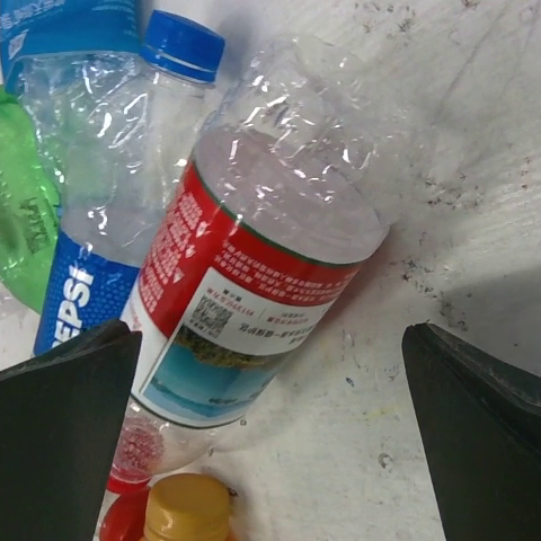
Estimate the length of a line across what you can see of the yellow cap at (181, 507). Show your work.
Physical span ≈ 3.9 cm
Opposite edges: (147, 507), (229, 507)
Span in pixels = 229 − 147 = 82 px
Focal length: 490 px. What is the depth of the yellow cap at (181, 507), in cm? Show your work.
Distance = focal length × physical span ÷ span in pixels = 490 × 3.9 ÷ 82 = 23.3 cm
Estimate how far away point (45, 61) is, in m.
0.240
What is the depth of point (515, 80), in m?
0.133
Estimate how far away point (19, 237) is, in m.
0.274
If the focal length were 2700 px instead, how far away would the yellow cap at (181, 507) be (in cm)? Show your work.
Distance = focal length × physical span ÷ span in pixels = 2700 × 3.9 ÷ 82 = 128.4 cm
